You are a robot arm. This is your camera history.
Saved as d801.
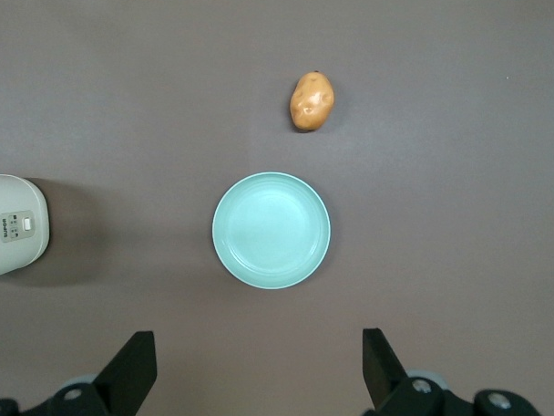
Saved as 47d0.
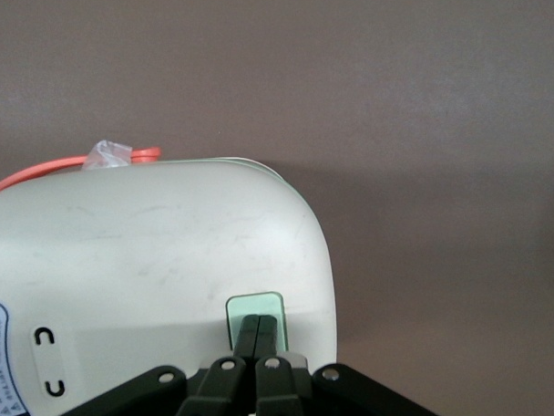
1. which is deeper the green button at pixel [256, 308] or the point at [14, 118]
The point at [14, 118]
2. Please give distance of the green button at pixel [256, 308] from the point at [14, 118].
About 30.0 centimetres
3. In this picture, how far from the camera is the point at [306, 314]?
About 16.2 centimetres
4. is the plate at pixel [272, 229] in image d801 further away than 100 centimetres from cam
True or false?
False
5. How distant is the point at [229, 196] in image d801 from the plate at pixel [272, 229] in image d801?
About 9.3 centimetres
